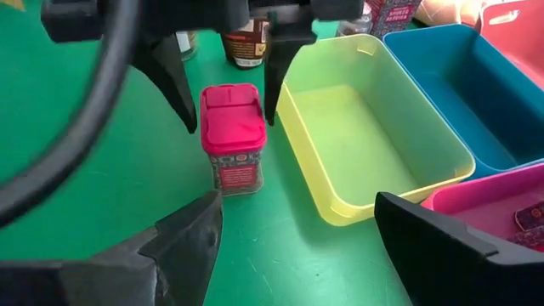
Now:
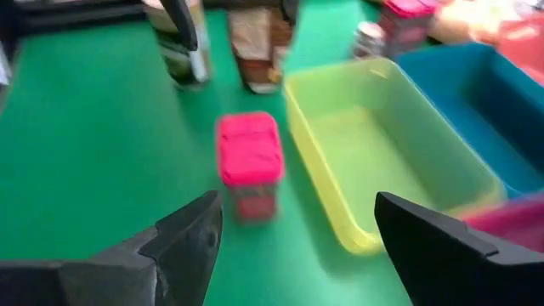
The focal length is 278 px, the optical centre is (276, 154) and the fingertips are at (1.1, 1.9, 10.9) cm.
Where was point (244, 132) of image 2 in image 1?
[228, 102]
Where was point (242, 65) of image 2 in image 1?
[227, 37]
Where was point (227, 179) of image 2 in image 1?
[209, 148]
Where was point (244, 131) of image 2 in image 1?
[228, 101]
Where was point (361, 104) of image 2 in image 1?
[347, 82]
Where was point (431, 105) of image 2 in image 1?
[415, 85]
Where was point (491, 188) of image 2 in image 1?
[469, 167]
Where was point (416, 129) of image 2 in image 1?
[399, 107]
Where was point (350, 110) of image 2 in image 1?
[335, 86]
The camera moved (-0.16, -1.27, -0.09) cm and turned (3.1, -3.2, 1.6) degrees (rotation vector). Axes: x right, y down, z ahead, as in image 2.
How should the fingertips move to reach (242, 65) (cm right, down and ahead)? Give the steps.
In image 1: (227, 37)
Lens distortion: small
Corrected for the turn = (227, 37) rotated by (-3.1, 3.2, -1.6) degrees = (241, 56)
Shift in y = 56 − 65 = -9 px, too small to triangulate
Depth by eye ≈ 33.9 cm
Right of the camera ≈ -4.1 cm
Down from the camera ≈ -11.0 cm
Offset = (right, down, depth) − fingertips = (-4.1, -11.0, 33.9) − (1.1, 1.9, 10.9) = (-5.2, -12.9, 23.0) cm
Is that point where the fingertips would close? no
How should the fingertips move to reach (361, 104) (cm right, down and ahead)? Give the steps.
In image 1: (347, 82)
Lens distortion: small
Corrected for the turn = (347, 82) rotated by (-3.1, 3.2, -1.6) degrees = (361, 95)
Shift in y = 95 − 104 = -9 px, too small to triangulate
Depth by eye ≈ 34.7 cm
Right of the camera = (x − centre x) × depth ÷ focal length = (361 − 276) × 34.7 ÷ 278 = 10.6 cm
Down from the camera = (y − centre y) × depth ÷ focal length = (104 − 154) × 34.7 ÷ 278 = -6.2 cm
Offset = (right, down, depth) − fingertips = (10.6, -6.2, 34.7) − (1.1, 1.9, 10.9) = (9.5, -8.1, 23.8) cm
Is that point where the fingertips would close? no
